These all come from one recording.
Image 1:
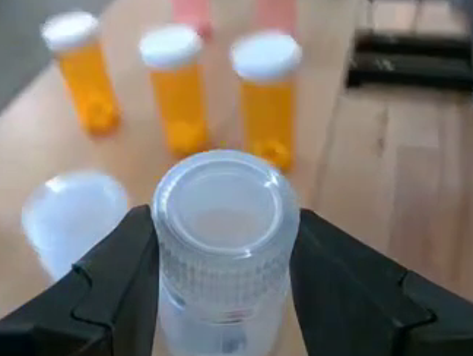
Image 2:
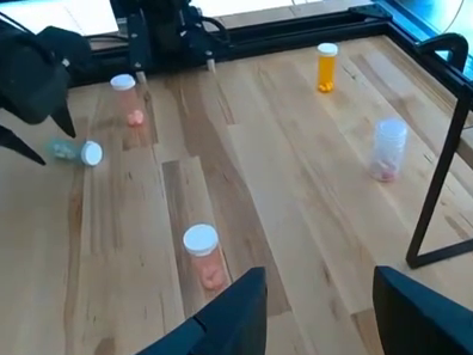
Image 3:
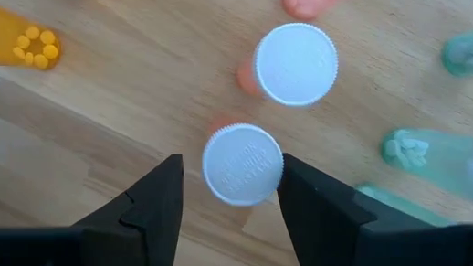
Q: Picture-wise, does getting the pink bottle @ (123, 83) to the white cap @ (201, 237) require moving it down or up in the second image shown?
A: Down
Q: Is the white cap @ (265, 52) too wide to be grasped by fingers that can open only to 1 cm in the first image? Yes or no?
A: Yes
